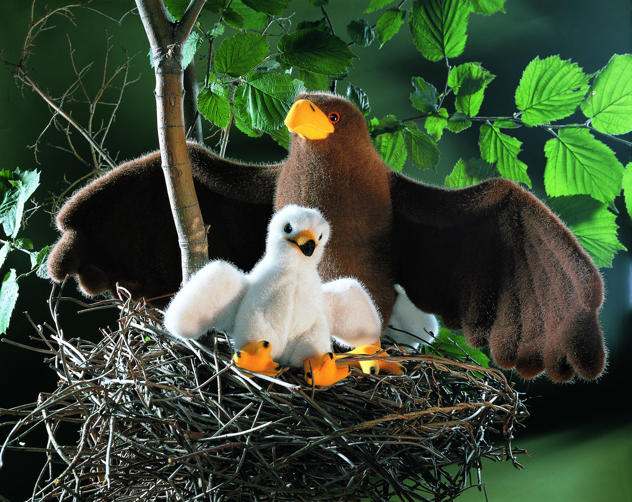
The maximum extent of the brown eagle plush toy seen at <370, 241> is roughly 49.8 centimeters.
